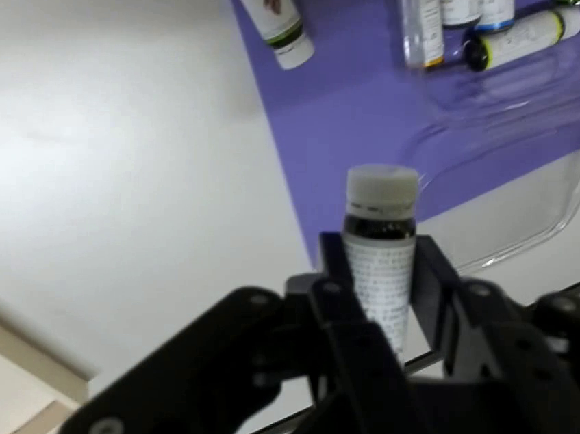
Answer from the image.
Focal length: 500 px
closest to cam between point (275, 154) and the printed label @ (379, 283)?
The printed label @ (379, 283)

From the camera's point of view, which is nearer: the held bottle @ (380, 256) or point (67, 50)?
The held bottle @ (380, 256)

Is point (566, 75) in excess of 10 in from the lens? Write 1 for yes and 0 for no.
1

